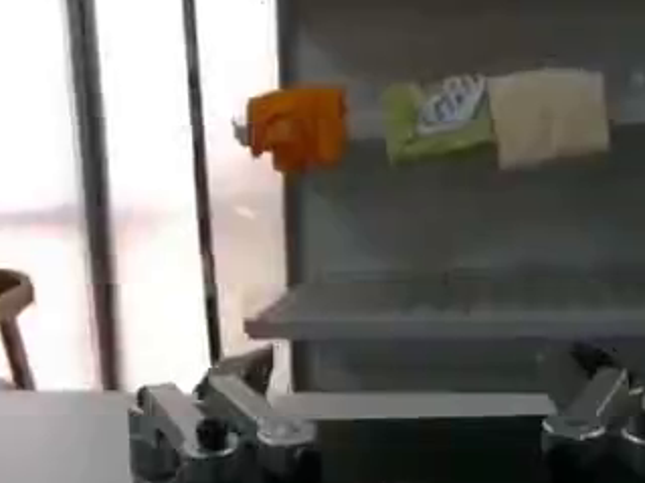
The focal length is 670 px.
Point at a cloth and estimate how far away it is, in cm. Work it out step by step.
Pixel: (544, 102)
Endpoints: (495, 124), (605, 107)
Size in the image = sqrt((605 - 495)^2 + (124 - 107)^2) = 111 px
Actual size ≈ 18.6 cm
Depth = focal length * actual size / size in the image = 670 * 18.6 / 111 = 112.3 cm
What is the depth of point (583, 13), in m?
1.494
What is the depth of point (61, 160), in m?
2.017
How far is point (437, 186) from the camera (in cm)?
155.7
